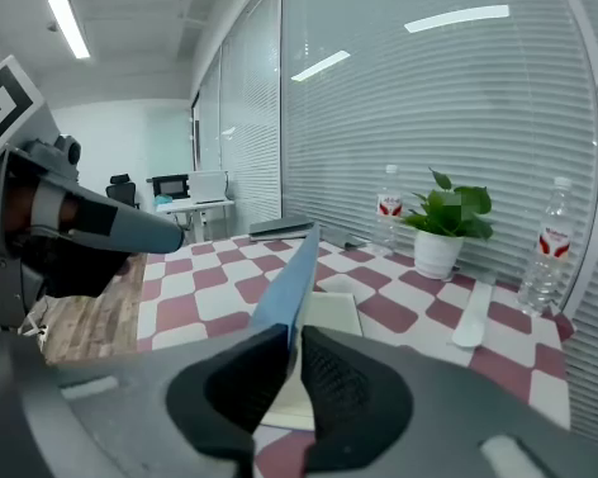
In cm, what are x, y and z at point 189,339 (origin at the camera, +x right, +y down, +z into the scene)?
(-14.1, 13.1, 21.3)

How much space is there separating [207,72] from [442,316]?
10.155ft

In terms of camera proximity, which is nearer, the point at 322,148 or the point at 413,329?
the point at 413,329

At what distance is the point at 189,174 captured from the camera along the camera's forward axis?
52.92 inches

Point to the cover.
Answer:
(292,277)

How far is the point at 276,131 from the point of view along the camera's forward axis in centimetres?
90.3

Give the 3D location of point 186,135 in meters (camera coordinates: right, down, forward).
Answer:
(-2.076, -1.918, 2.963)

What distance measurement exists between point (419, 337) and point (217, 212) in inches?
86.76

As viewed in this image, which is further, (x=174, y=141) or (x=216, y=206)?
(x=174, y=141)

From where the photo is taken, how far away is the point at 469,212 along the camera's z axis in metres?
0.301

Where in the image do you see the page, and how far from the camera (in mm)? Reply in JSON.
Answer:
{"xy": [331, 317], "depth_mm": 260}

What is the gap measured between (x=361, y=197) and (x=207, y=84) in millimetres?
2643

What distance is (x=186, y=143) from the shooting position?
9.860 feet

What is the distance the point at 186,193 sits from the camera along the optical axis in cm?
167.8

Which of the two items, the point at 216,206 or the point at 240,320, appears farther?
the point at 216,206

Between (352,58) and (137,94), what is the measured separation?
4.049m

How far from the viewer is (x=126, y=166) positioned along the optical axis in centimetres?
250.8

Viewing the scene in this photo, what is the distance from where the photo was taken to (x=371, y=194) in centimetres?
57.6

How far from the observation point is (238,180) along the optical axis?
1.434 meters
